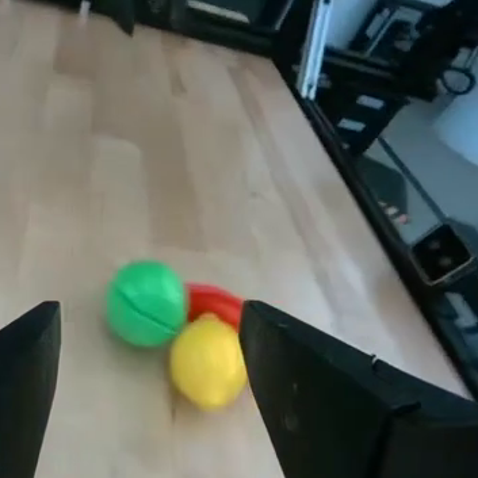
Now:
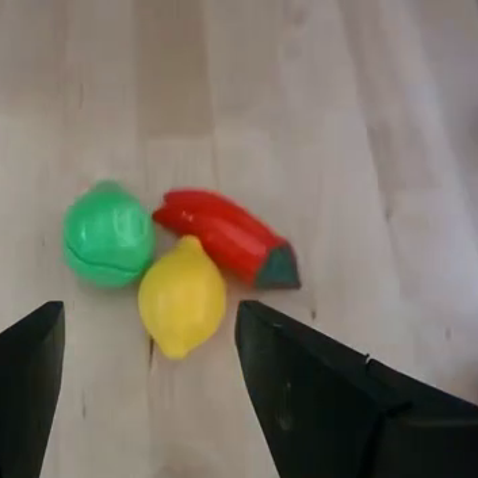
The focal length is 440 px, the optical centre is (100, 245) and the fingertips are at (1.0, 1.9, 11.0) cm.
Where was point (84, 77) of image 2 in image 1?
[105, 193]
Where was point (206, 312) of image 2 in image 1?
[236, 368]
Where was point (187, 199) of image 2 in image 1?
[200, 290]
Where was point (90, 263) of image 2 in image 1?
[139, 312]
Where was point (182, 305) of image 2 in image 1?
[215, 361]
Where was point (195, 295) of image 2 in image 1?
[227, 354]
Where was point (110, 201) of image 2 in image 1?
[155, 269]
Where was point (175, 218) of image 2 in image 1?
[195, 301]
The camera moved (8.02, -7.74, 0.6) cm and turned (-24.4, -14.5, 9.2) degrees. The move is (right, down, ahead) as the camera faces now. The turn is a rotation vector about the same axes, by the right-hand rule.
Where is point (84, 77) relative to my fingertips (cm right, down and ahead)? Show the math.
Match in image 1: (105, 193)
Lens distortion: small
Corrected for the turn = (105, 193) rotated by (24.4, 14.5, -9.2) degrees = (203, -38)
Shift in x = 203 - 84 = 119 px
Pixels from centre = 203 - 100 = 103 px
Depth = (focal length * move right - pixels from centre * move ahead) / shift = (440 * 8.02 - 103 * 0.6) / 119 = (3528.8 - 61.8) / 119 = 3467 / 119 = 29.1 cm
Right of the camera = (x - centre x) * depth / focal length = (84 - 100) * 29.1 / 440 = -1.1 cm
Down from the camera = (y - centre y) * depth / focal length = (77 - 245) * 29.1 / 440 = -11.1 cm
From the fingertips = (right, down, depth) - fingertips = (-1.1, -11.1, 29.1) - (1.0, 1.9, 11.0) = (-2.1, -13.0, 18.1) cm
If I closed now, would that point be between the fingertips? no
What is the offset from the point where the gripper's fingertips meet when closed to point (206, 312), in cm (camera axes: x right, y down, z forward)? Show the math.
Match in image 1: (236, 368)
Lens distortion: small
Corrected for the turn = (236, 368) rotated by (24.4, 14.5, -9.2) degrees = (374, 144)
Shift in x = 374 - 206 = 168 px
Pixels from centre = 374 - 100 = 274 px
Depth = (focal length * move right - pixels from centre * move ahead) / shift = (440 * 8.02 - 274 * 0.6) / 168 = (3528.8 - 164.4) / 168 = 3364.4 / 168 = 20.0 cm
Right of the camera = (x - centre x) * depth / focal length = (206 - 100) * 20.0 / 440 = 4.8 cm
Down from the camera = (y - centre y) * depth / focal length = (312 - 245) * 20.0 / 440 = 3.0 cm
From the fingertips = (right, down, depth) - fingertips = (4.8, 3.0, 20.0) - (1.0, 1.9, 11.0) = (3.8, 1.1, 9.0) cm
If I closed now, would that point be between the fingertips? no
